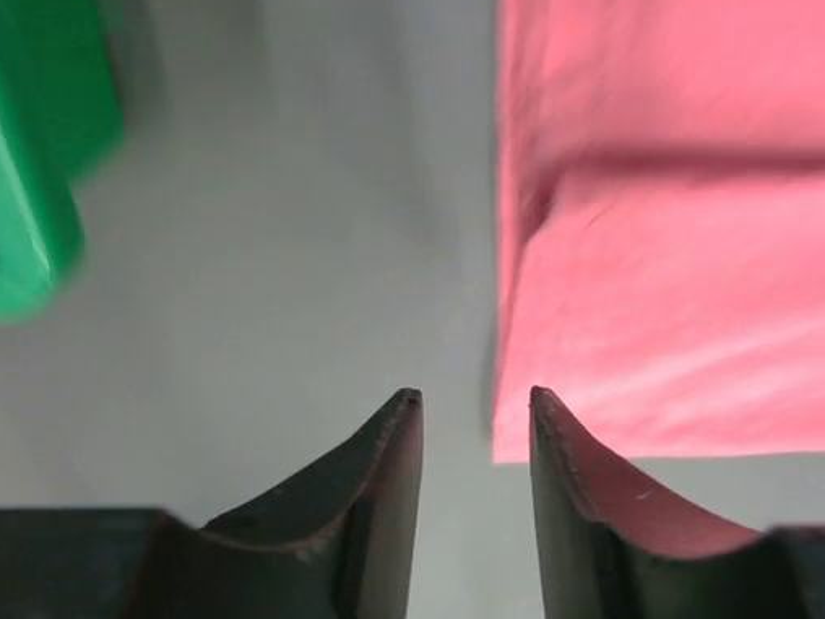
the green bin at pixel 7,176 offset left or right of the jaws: 82mm to the left.
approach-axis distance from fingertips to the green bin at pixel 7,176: 8mm.
